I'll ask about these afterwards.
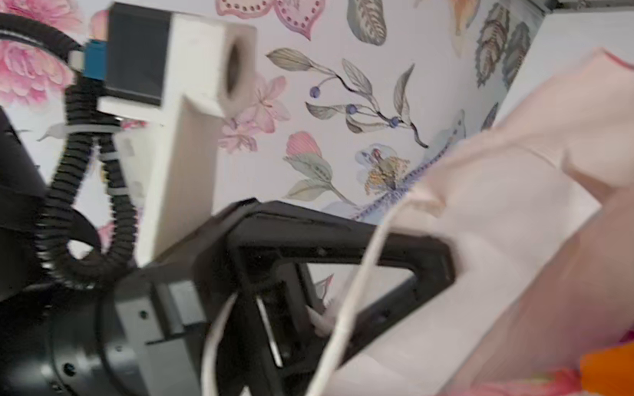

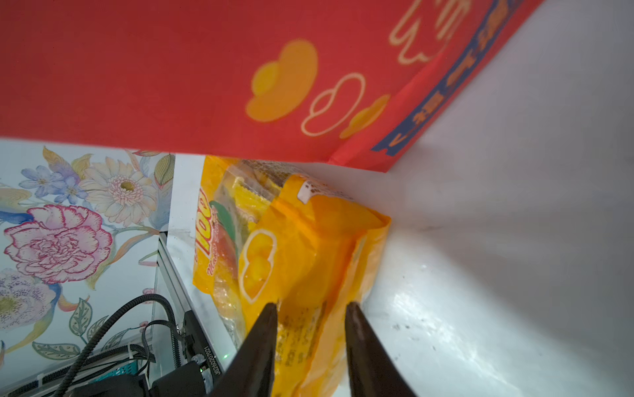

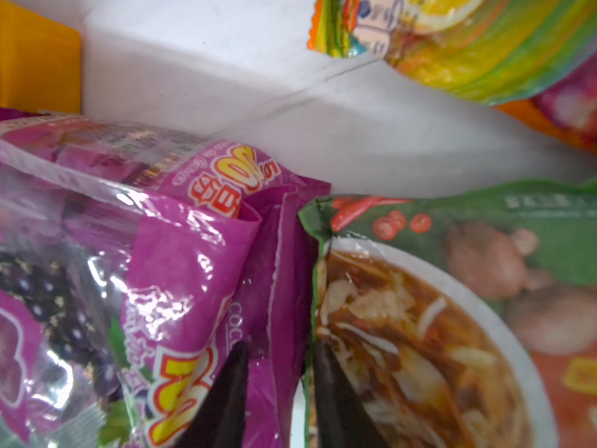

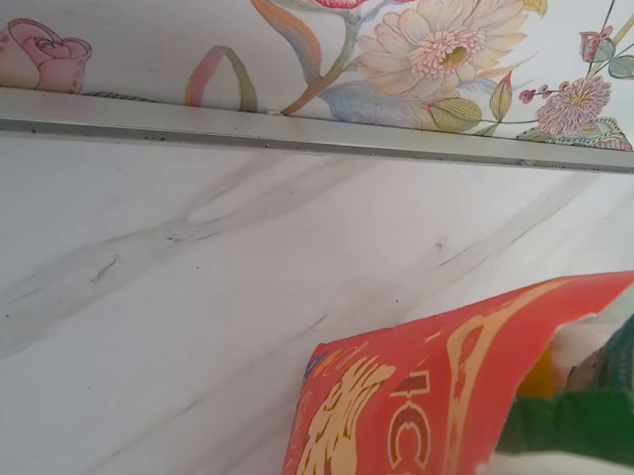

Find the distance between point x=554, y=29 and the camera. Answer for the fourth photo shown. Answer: Maybe 0.378 m.
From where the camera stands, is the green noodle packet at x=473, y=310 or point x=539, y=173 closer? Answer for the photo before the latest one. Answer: The green noodle packet at x=473, y=310 is closer.
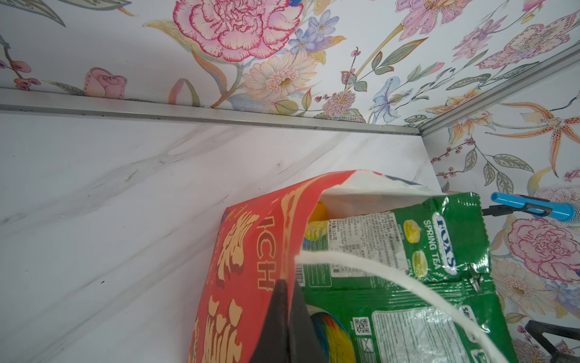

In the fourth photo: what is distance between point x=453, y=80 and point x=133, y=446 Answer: Close to 0.351 m.
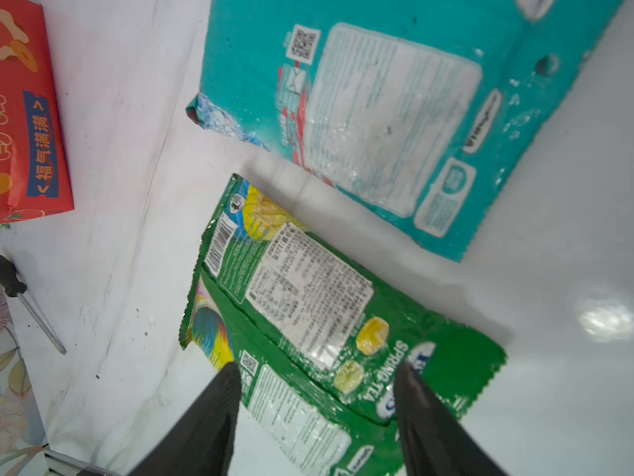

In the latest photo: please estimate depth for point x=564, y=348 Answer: Its depth is about 0.107 m.
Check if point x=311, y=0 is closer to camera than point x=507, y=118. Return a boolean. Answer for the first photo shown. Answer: False
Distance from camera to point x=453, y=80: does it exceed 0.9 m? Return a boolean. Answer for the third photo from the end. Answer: False
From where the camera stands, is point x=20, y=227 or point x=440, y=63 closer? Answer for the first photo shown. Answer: The closer one is point x=20, y=227.
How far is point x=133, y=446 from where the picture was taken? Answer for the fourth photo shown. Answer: It's about 0.302 m away.
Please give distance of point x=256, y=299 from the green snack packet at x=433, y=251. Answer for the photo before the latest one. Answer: My estimate is 0.146 m.
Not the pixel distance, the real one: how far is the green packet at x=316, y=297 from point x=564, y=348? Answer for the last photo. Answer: They're about 0.102 m apart.
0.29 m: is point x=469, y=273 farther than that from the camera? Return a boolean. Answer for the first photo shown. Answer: False
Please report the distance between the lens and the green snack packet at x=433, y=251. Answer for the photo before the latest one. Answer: The green snack packet at x=433, y=251 sits about 0.164 m away.
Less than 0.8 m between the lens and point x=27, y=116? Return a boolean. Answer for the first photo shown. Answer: True
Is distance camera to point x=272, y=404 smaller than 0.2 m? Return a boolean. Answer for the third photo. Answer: True
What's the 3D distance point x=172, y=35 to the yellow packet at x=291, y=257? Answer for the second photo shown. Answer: Around 0.091 m.
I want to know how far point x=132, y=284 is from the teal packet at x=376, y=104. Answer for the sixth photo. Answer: About 0.283 m.
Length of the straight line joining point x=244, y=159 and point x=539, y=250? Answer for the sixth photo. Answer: I'd say 0.159 m.
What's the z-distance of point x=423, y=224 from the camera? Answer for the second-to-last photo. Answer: About 0.167 m.
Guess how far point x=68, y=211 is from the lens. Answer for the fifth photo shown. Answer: The camera is 0.246 m from point x=68, y=211.
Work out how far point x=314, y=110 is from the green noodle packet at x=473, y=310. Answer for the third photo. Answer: ~0.084 m
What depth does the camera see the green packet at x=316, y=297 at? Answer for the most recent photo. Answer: 0.133 m from the camera.
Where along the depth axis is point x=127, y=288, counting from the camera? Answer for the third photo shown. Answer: The camera is 0.069 m from point x=127, y=288.
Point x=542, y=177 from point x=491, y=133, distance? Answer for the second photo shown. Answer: Just about 0.026 m.
